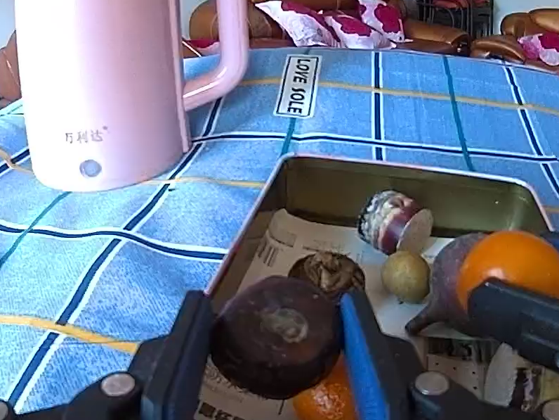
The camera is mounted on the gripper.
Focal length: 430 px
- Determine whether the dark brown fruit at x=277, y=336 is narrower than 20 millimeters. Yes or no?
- No
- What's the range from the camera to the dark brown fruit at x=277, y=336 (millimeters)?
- 110 millimeters
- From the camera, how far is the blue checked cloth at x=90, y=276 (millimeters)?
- 208 millimeters
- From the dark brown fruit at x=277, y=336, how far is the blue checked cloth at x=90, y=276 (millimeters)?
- 139 millimeters
